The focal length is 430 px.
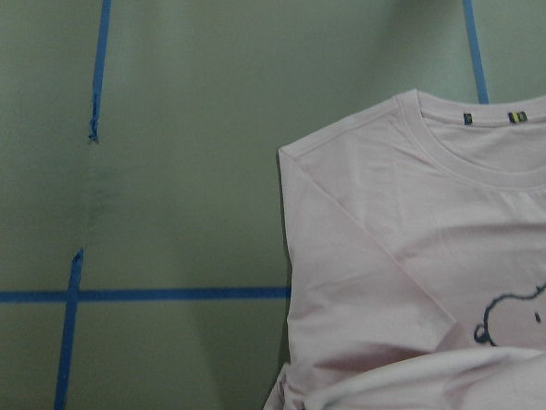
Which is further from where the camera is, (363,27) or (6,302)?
(363,27)

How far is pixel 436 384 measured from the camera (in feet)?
1.05

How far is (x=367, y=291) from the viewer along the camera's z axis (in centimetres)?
38.1

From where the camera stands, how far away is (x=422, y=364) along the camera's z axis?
12.66 inches

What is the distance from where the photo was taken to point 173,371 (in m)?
0.38

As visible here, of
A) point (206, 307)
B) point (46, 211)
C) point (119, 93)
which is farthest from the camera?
point (119, 93)

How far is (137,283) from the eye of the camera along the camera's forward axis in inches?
15.65

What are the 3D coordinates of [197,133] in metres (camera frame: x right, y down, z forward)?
(-0.076, -0.072, 0.438)

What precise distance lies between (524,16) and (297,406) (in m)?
0.47

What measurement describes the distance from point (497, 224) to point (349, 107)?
0.18 metres

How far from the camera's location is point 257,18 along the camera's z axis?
1.557 feet

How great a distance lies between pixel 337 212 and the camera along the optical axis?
0.41 meters

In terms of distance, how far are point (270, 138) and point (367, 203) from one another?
0.383ft

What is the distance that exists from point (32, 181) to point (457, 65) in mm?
451

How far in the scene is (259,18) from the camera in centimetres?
47.5

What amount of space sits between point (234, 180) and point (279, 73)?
0.13m

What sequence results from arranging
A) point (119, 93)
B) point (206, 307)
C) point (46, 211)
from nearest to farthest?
point (206, 307), point (46, 211), point (119, 93)

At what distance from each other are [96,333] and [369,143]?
31.3cm

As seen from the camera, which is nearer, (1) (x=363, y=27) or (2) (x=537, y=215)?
(2) (x=537, y=215)

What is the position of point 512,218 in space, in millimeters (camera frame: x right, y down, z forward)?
(230, 13, 408)

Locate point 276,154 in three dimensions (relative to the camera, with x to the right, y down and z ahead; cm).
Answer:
(0.3, -5.1, 43.1)

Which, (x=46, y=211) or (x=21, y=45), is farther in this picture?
(x=21, y=45)

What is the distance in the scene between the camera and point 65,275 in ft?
1.31
